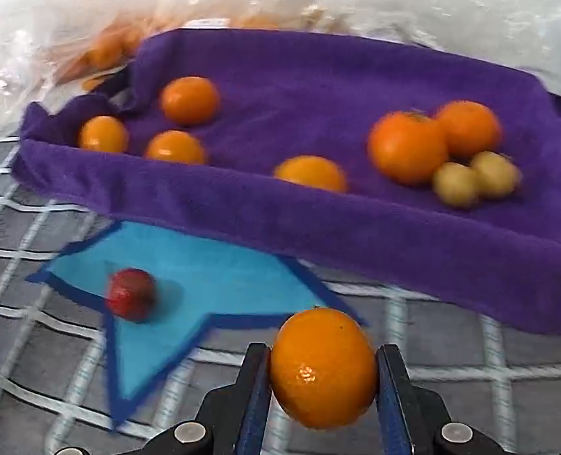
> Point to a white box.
I can't spot any white box.
> Tell me the depth offset from pixel (449, 392) to pixel (166, 241). Tell me briefly.
I'd say 6.9 cm.
> Distance of the orange at pixel (323, 376) from the lens? Tell me briefly.
Looks like 9.9 cm.
> camera to pixel (70, 177) distance pls
Tell me briefly.
Its depth is about 21.8 cm.
